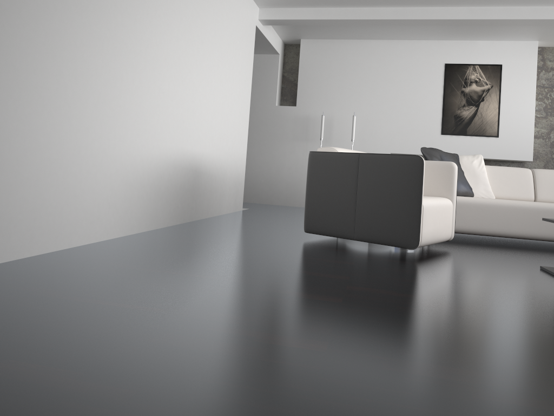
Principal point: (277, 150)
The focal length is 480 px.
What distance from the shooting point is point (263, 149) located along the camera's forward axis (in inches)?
282

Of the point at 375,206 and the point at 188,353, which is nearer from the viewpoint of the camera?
the point at 188,353

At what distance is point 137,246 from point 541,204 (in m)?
3.38

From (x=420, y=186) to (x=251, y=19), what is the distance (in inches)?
133

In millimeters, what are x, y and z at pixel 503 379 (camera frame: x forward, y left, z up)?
(1202, -573, -578)

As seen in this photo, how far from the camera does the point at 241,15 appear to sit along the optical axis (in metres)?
5.25

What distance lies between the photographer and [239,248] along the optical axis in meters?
2.92

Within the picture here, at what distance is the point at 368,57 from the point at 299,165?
187cm

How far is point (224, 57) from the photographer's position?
4791mm

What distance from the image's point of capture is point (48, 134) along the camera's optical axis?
2342mm

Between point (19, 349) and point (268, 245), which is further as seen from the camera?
point (268, 245)

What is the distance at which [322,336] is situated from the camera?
143cm

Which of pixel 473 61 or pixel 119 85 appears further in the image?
pixel 473 61

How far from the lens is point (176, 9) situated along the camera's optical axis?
3645 mm

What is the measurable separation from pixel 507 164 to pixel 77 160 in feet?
19.6

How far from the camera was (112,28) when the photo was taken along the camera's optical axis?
2.82 m

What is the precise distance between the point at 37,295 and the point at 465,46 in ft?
20.9

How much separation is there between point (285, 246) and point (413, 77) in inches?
174

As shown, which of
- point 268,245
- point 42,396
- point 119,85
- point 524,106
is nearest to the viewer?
point 42,396

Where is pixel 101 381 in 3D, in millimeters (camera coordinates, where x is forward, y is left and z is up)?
(1042, 383, -503)

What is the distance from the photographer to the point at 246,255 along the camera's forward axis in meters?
2.71

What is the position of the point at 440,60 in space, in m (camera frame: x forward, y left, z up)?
(6.70, -2.29, 1.26)

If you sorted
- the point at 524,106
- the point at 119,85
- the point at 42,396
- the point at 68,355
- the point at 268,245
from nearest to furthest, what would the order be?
the point at 42,396 → the point at 68,355 → the point at 119,85 → the point at 268,245 → the point at 524,106
